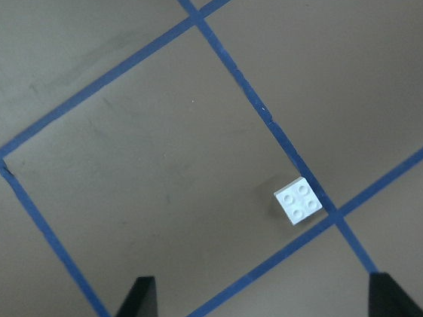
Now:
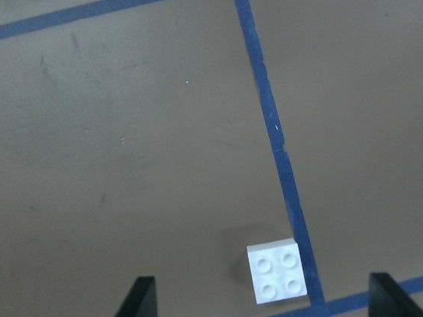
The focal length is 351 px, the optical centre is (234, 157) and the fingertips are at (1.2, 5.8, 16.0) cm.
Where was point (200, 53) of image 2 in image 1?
[194, 78]
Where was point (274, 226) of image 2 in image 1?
[285, 173]
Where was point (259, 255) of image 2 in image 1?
[283, 194]
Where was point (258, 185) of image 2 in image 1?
[265, 151]
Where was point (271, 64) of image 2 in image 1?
[243, 68]
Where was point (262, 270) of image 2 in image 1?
[288, 202]
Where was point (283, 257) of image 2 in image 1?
[299, 189]
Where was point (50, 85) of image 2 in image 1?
[102, 138]
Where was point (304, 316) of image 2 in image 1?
[327, 223]
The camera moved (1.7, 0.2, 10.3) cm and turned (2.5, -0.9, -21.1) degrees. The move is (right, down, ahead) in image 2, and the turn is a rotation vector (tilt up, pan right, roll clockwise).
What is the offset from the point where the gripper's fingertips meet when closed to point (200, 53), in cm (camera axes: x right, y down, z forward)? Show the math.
Match in image 1: (194, 78)
Lens distortion: small
Without the rotation = (194, 78) rotated by (-2.5, 0.9, 21.1) degrees = (228, 86)
Shift in y = 86 - 53 = 33 px
Pixels from centre = 86 - 157 = -71 px
Depth = (focal length * move down - pixels from centre * move ahead) / shift = (351 * 0.2 - (-71) * 10.3) / 33 = (70.2 - (-731.3)) / 33 = 801.5 / 33 = 24.3 cm
Right of the camera = (x - centre x) * depth / focal length = (200 - 234) * 24.3 / 351 = -2.4 cm
Down from the camera = (y - centre y) * depth / focal length = (53 - 157) * 24.3 / 351 = -7.2 cm
Offset = (right, down, depth) - fingertips = (-2.4, -7.2, 24.3) - (1.2, 5.8, 16.0) = (-3.6, -13.0, 8.3) cm
Would the fingertips close on that exact spot? no
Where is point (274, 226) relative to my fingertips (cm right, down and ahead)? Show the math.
Match in image 1: (285, 173)
Lens distortion: small
Without the rotation = (285, 173) rotated by (-2.5, 0.9, 21.1) degrees = (279, 207)
Shift in y = 207 - 226 = -19 px
Pixels from centre = 207 - 157 = 50 px
Depth = (focal length * move down - pixels from centre * move ahead) / shift = (351 * 0.2 - 50 * 10.3) / (-19) = (70.2 - 515) / (-19) = -444.8 / (-19) = 23.4 cm
Right of the camera = (x - centre x) * depth / focal length = (274 - 234) * 23.4 / 351 = 2.7 cm
Down from the camera = (y - centre y) * depth / focal length = (226 - 157) * 23.4 / 351 = 4.6 cm
Offset = (right, down, depth) - fingertips = (2.7, 4.6, 23.4) - (1.2, 5.8, 16.0) = (1.5, -1.2, 7.4) cm
Would the fingertips close on that exact spot? no
